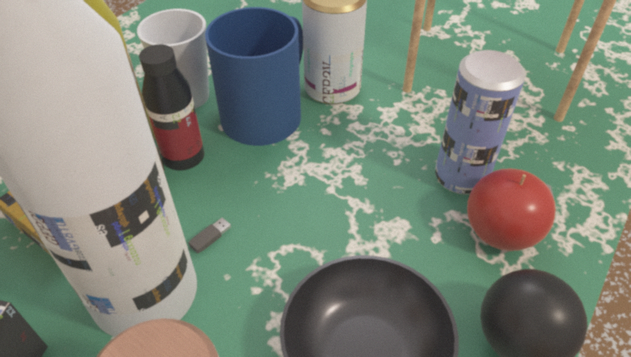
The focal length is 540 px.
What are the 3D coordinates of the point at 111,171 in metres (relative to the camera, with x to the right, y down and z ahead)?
(-0.113, -0.004, 0.298)

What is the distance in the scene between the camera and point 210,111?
1.985ft

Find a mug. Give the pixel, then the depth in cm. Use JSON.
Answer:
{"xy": [257, 81], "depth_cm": 50.6}

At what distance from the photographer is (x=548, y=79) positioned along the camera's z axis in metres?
0.642

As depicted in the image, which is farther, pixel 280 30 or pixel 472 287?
pixel 280 30

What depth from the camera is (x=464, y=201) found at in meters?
0.514

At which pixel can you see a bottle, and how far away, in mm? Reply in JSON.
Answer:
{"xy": [170, 108], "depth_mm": 485}

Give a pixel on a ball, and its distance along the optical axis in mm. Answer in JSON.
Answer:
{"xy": [533, 316], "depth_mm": 359}

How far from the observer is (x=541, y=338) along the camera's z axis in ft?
1.170

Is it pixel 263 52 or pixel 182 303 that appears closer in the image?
pixel 182 303

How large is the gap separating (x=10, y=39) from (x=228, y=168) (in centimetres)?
31.5

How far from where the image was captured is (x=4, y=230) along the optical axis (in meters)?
0.494

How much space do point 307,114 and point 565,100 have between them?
277 mm

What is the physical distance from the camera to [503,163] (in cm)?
54.8

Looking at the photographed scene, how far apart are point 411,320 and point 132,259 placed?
216 mm

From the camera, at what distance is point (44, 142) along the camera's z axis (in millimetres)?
265

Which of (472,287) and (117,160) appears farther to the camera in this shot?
(472,287)

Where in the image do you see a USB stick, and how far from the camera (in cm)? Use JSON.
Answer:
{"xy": [208, 236], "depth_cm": 47.9}

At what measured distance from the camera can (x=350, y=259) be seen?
429 mm

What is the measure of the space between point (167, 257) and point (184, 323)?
78 millimetres

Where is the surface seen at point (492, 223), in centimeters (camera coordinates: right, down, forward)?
(14.6, 3.7, 44.0)
